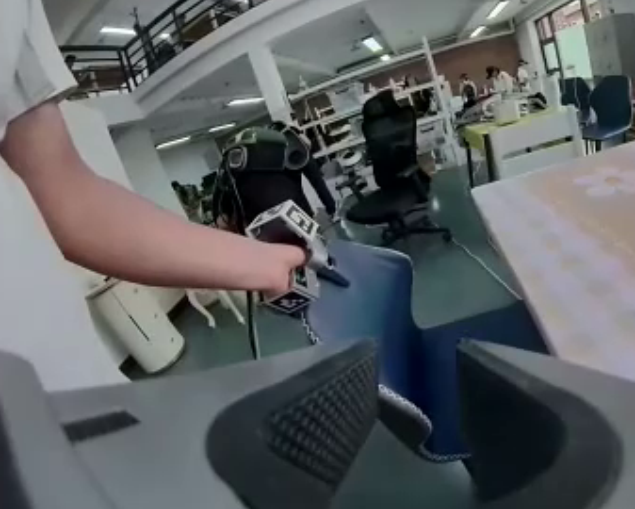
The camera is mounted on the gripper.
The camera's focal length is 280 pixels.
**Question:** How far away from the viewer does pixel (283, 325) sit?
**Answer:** ~2.04 m

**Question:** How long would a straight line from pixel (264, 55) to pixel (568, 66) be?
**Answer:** ~5.50 m

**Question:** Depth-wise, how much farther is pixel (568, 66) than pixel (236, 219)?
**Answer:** ~1.52 m

